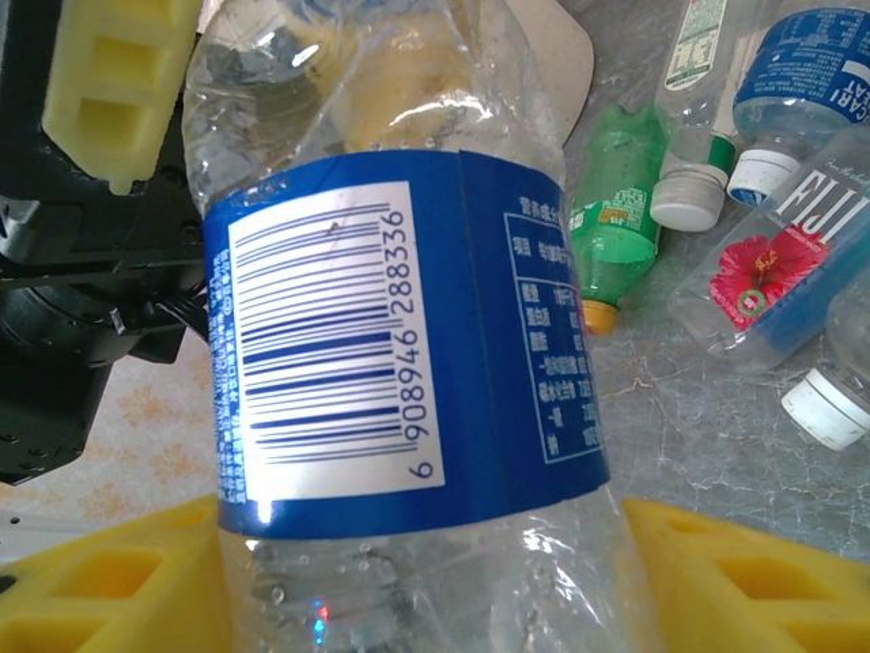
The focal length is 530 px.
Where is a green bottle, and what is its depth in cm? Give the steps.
Pixel: (615, 231)
Opposite edges: (607, 334), (622, 109)
Span in pixels = sqrt((622 - 607)^2 + (334 - 109)^2) = 225 px
Real span ≈ 15.6 cm
Distance from the camera = focal length * real span / span in pixels = 530 * 15.6 / 225 = 36.7 cm
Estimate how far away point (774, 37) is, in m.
0.272
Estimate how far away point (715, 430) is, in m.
0.294
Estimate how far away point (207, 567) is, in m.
0.070
